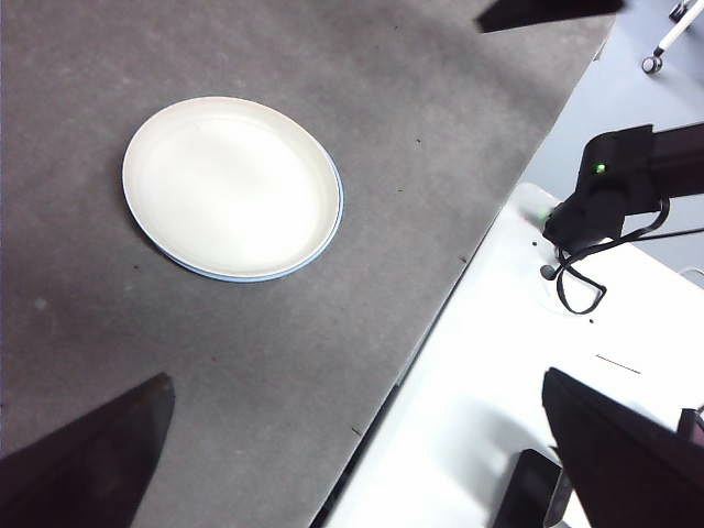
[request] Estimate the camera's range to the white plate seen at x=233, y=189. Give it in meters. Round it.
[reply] about 0.51 m
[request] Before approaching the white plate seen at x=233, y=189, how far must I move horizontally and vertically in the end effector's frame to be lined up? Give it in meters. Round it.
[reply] left: 0.13 m, then down: 0.04 m
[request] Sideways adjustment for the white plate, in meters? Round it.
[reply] left: 0.13 m
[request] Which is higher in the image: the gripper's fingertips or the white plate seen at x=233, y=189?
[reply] the white plate seen at x=233, y=189
